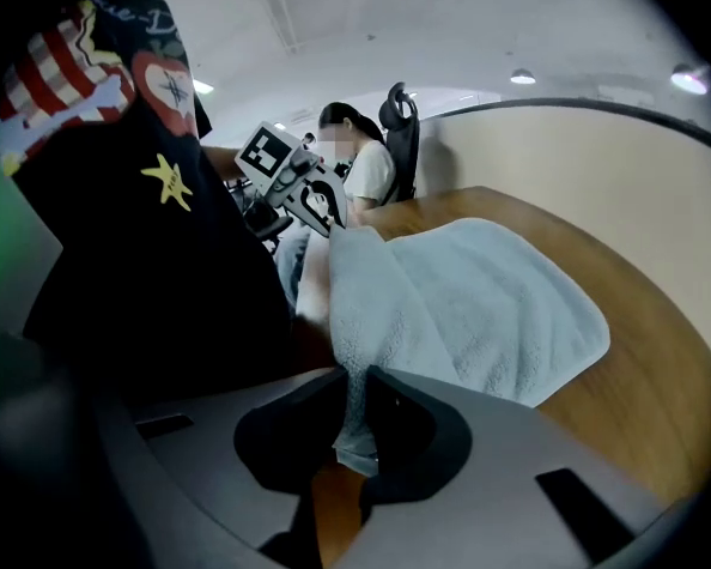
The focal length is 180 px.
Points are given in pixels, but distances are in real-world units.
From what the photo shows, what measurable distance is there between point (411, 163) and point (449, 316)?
59.9 centimetres

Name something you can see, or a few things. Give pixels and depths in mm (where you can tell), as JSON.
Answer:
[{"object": "table", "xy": [636, 382]}, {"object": "towel", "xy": [479, 297], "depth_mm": 185}, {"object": "seated person", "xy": [366, 168], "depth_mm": 632}]

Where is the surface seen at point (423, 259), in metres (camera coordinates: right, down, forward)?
(0.099, -0.037, 0.253)

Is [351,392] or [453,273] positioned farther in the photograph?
[453,273]

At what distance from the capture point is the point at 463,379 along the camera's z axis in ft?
0.423

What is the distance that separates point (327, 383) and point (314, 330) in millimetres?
137

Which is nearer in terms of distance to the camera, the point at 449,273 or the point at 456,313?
the point at 456,313

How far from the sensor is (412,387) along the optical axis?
7.6cm

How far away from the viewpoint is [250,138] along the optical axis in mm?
175

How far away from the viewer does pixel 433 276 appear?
0.224 meters

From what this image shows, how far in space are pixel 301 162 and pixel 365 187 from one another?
1.633 feet

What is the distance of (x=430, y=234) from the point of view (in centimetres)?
31.3

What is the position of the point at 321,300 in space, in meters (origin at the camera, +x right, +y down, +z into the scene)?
(-0.049, 0.023, 0.258)

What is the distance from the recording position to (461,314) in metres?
0.176

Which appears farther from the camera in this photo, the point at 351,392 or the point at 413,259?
the point at 413,259

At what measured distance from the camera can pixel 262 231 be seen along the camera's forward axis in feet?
5.857

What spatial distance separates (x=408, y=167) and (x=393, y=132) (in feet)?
0.867

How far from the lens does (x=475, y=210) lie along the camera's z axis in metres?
0.365
